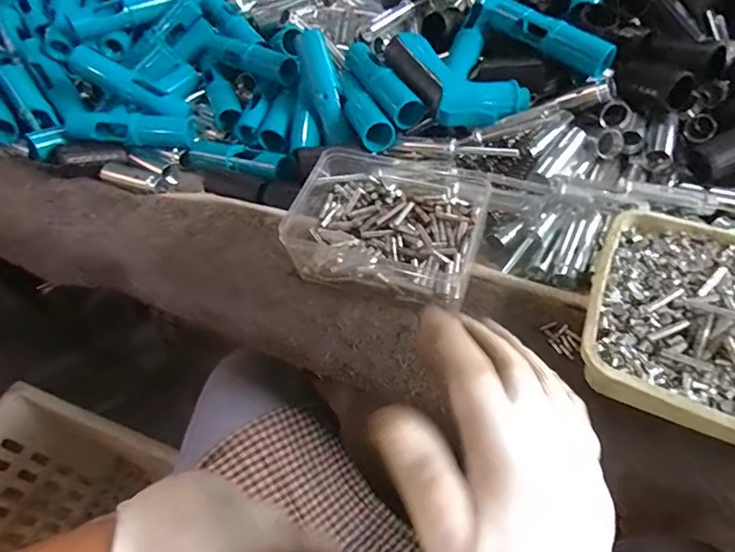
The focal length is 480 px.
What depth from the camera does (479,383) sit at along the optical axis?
0.206 metres

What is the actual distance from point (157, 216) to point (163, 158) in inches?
3.62

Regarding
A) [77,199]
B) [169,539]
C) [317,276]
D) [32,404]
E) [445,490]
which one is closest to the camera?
[445,490]

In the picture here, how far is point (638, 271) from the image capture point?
1.051ft

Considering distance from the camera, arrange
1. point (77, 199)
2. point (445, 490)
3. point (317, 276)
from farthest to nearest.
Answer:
point (77, 199) → point (317, 276) → point (445, 490)

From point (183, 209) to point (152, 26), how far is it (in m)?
0.274

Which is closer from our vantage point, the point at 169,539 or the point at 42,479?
the point at 169,539

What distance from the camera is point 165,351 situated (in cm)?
108.3

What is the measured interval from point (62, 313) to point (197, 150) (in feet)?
2.510

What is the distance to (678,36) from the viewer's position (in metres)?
0.455

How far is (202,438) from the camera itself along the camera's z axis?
1.776 ft

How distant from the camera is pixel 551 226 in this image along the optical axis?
0.401m

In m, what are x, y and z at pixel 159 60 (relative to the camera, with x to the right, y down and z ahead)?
(-0.237, -0.248, 0.563)

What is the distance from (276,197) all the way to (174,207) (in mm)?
101

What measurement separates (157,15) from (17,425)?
1.960 ft

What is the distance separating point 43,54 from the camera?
571mm

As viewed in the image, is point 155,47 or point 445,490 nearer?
point 445,490

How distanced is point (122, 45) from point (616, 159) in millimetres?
568

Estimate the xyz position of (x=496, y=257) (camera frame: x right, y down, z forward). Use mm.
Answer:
(112, -16, 412)

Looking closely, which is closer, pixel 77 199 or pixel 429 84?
pixel 429 84

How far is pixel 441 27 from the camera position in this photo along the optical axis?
497 millimetres

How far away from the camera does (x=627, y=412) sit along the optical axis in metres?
0.307

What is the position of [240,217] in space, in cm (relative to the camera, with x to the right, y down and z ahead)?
(-11.5, -5.4, 44.7)
